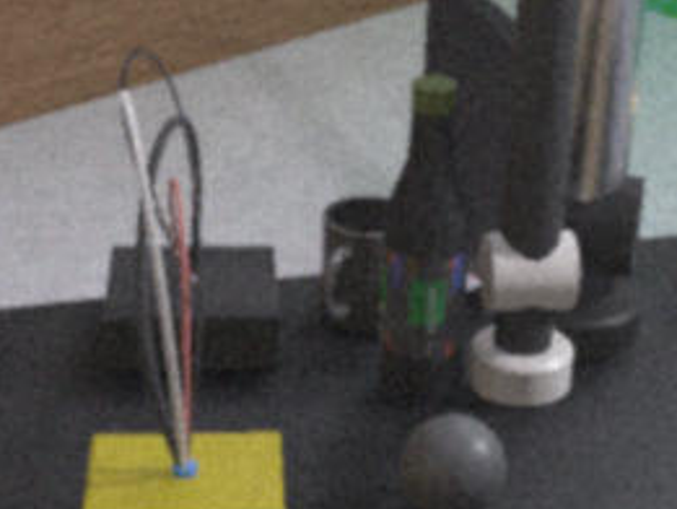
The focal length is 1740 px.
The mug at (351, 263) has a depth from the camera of 1.31 metres.
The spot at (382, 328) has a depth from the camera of 1.23 metres.
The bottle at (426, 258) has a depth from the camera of 1.18 metres.
